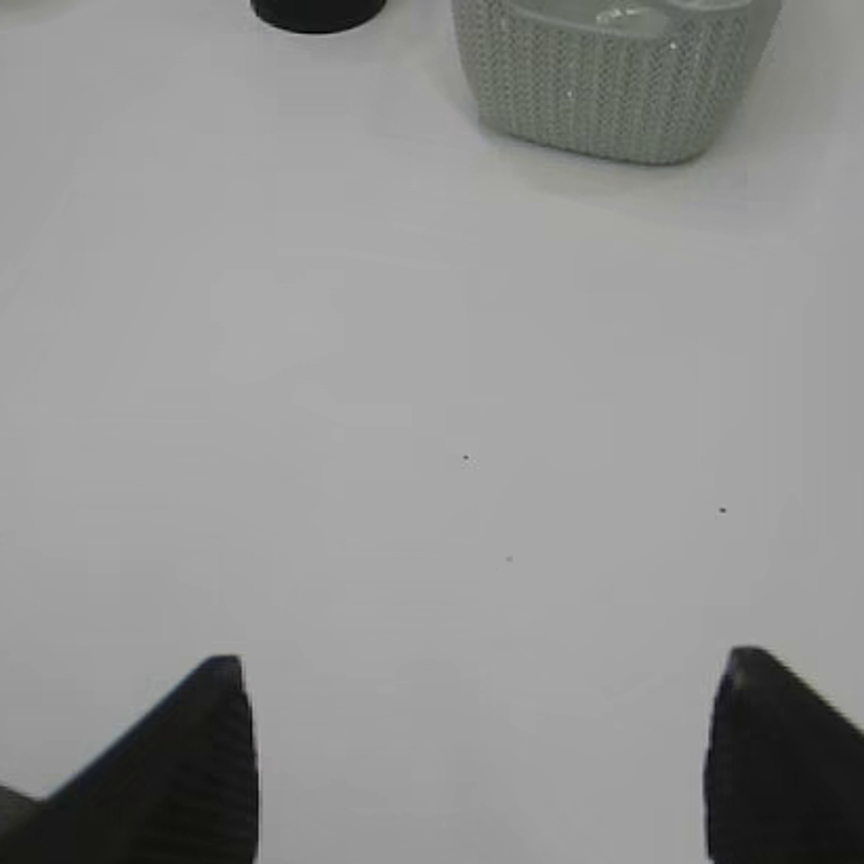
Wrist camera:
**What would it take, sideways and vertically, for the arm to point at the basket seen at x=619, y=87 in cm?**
Right by 7.2 cm; up by 3.5 cm.

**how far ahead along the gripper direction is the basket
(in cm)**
Approximately 39.2 cm.

